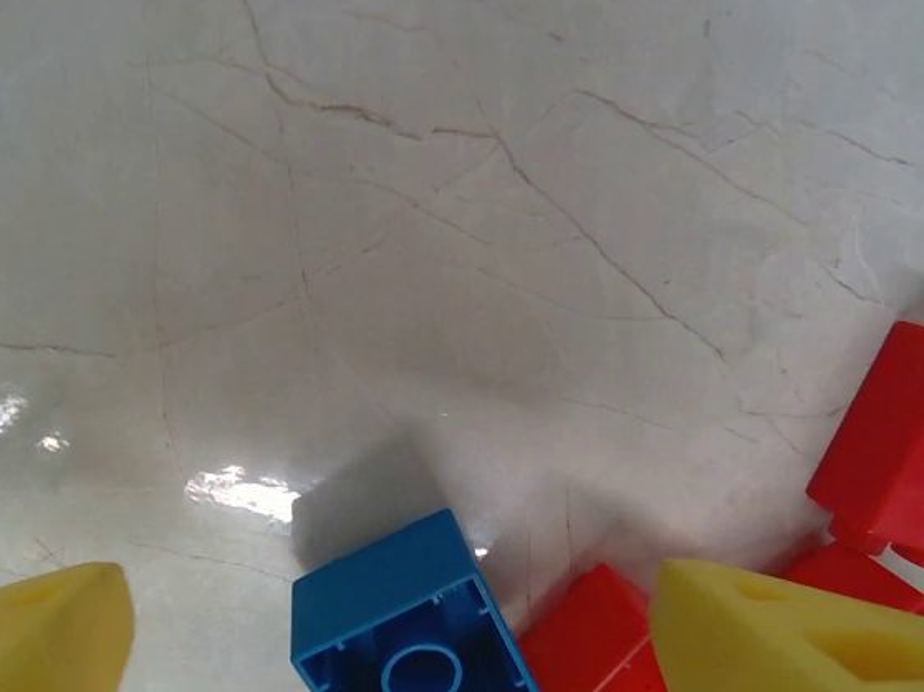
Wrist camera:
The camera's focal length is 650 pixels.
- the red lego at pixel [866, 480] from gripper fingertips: 4 inches.
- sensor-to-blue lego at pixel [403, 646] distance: 4 inches.
